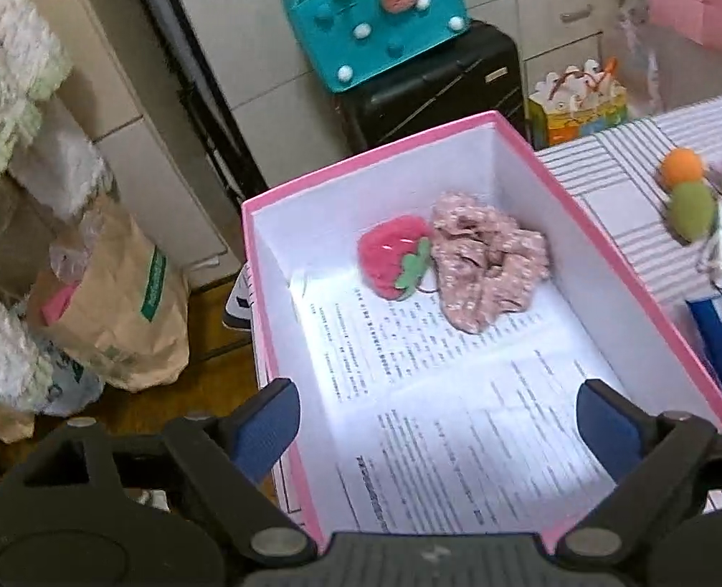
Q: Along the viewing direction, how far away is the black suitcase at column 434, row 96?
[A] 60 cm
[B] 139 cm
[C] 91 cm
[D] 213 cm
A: C
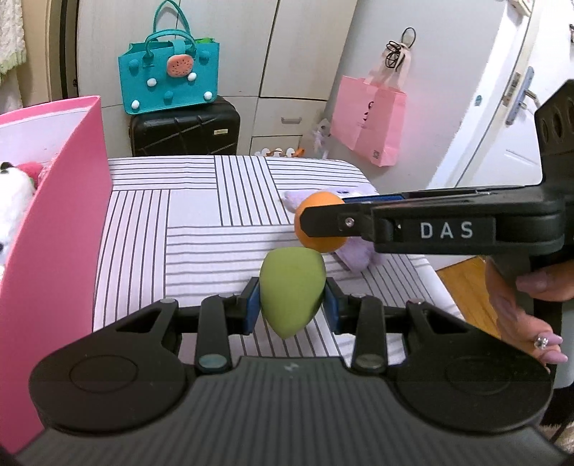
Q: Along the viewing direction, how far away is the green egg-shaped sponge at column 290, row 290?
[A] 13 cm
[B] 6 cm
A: A
